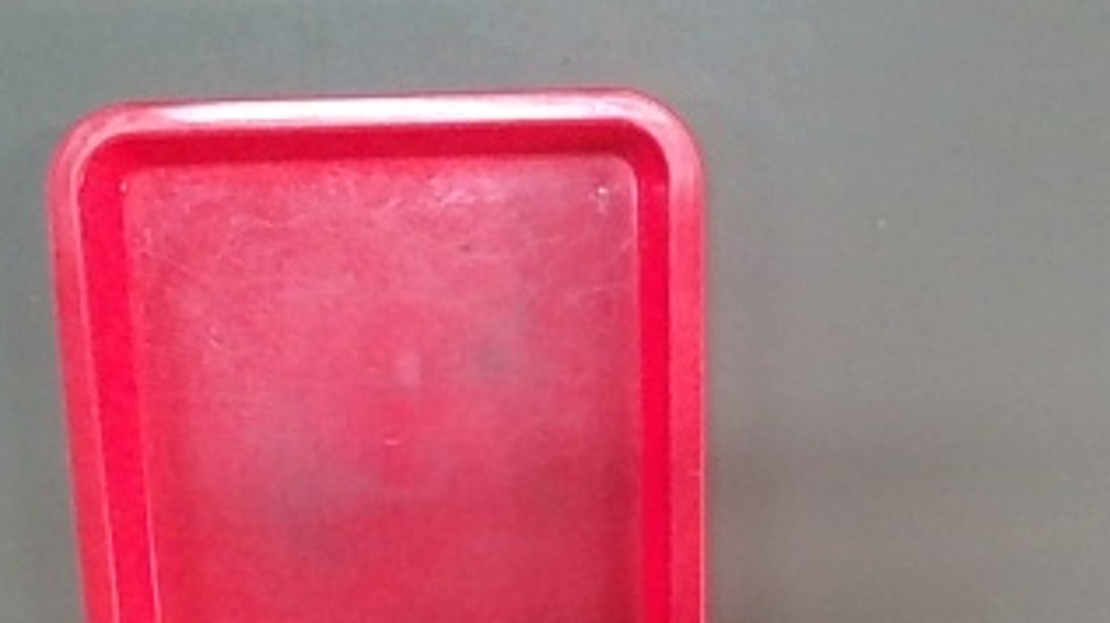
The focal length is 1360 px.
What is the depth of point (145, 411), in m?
0.590
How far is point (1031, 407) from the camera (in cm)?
59.1
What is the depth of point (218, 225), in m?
0.573
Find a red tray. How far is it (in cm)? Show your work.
Location: (379, 341)
Opposite edges: (76, 492), (702, 473)
Size in the image = √((702 - 76)² + (492 - 473)²) = 626 px
Actual size ≈ 26.4 cm
Distance = focal length × actual size / size in the image = 1360 × 26.4 / 626 = 57.4 cm
